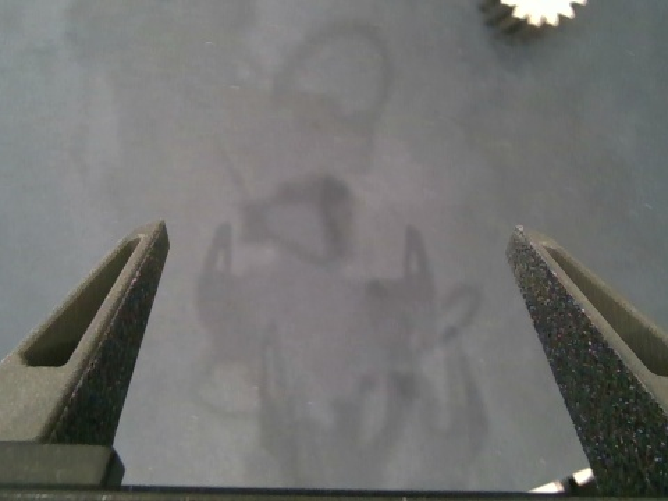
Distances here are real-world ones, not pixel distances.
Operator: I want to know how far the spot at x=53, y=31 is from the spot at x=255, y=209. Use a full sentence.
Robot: The spot at x=53, y=31 and the spot at x=255, y=209 sit about 13.8 centimeters from each other.
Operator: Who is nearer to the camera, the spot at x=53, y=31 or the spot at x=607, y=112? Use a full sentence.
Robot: The nearer to the camera, of the spot at x=53, y=31 and the spot at x=607, y=112, is the spot at x=53, y=31.
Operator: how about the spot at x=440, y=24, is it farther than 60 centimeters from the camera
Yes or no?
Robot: No
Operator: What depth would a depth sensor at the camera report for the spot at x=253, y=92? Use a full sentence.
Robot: The camera is separated from the spot at x=253, y=92 by 23.5 centimeters.
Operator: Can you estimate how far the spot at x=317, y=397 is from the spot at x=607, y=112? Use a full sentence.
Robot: The segment joining the spot at x=607, y=112 and the spot at x=317, y=397 has a length of 22.6 centimeters.
